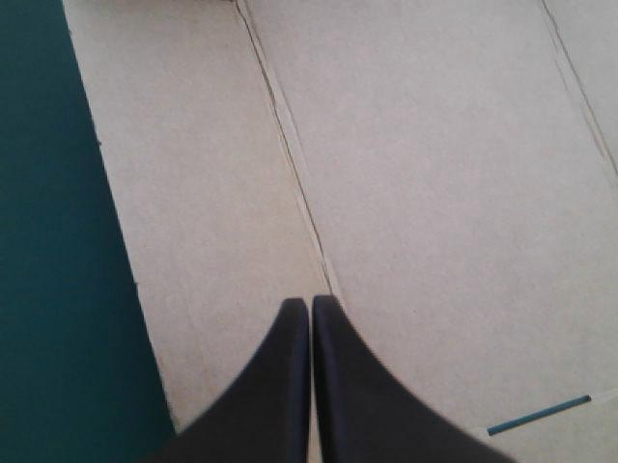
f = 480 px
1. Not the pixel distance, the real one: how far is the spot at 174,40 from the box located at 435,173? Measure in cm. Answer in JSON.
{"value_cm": 17.4}
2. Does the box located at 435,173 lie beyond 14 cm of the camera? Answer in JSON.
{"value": true}
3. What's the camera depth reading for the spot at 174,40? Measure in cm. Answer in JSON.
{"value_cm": 28.8}
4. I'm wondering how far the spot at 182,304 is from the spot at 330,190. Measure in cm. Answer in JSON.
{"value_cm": 10.6}
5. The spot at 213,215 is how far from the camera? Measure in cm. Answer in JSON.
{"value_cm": 27.6}
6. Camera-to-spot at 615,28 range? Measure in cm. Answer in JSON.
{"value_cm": 29.3}
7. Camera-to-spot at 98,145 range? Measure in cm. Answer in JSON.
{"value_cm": 28.0}
